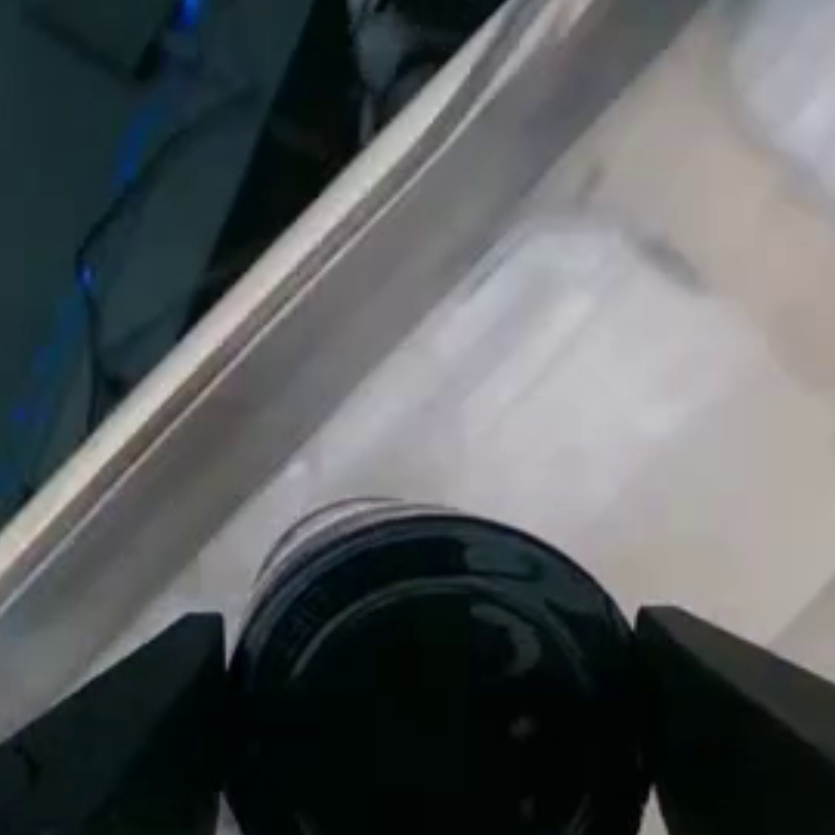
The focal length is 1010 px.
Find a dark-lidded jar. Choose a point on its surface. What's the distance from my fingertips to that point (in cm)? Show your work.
Where the fingertips would meet: at (423, 643), depth: about 11.0 cm
Dark-lidded jar: at (431, 737), depth: about 9.9 cm
Ahead = object depth - fingertip depth = 9.9 - 11.0 = -1.1 cm
Right of the fingertips: about 0.0 cm
Down from the fingertips: about 0.8 cm
Distance = sqrt(ahead^2 + right^2 + down^2) = sqrt((-1.1)^2 + 0.0^2 + 0.8^2) = 1.4 cm
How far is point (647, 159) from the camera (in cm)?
23.0
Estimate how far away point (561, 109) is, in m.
0.224
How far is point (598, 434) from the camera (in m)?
0.228
